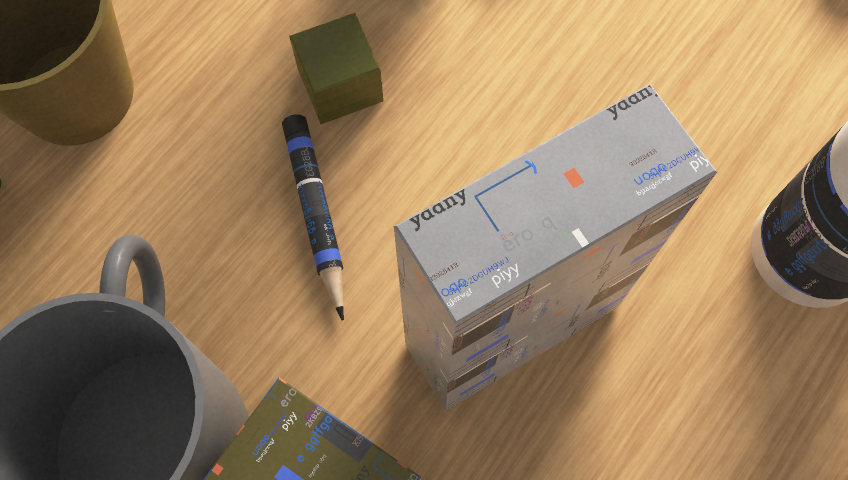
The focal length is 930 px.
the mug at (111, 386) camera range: 0.44 m
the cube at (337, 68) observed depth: 0.46 m
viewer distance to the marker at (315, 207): 0.46 m
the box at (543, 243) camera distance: 0.29 m
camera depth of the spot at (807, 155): 0.48 m
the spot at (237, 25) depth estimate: 0.50 m
